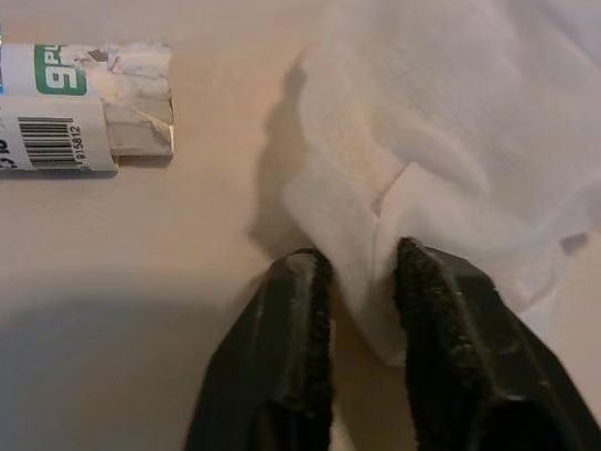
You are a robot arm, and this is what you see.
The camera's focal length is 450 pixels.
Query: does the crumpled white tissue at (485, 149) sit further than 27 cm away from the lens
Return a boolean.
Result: False
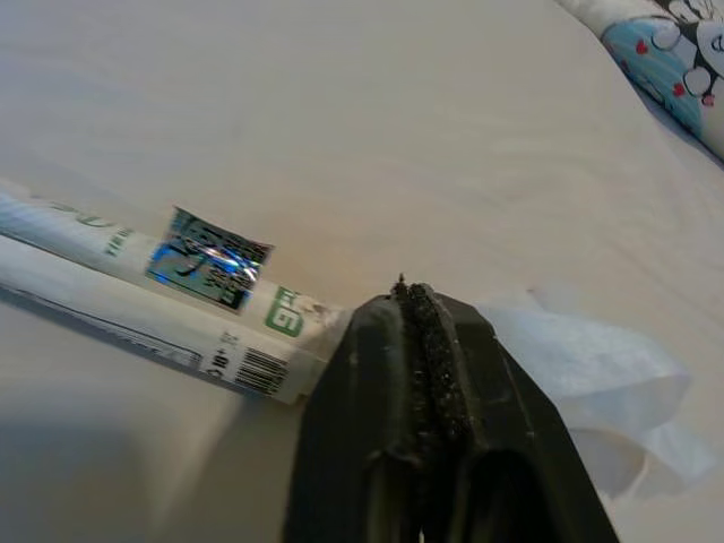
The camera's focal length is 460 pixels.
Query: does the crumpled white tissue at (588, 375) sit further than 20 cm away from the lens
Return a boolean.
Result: False
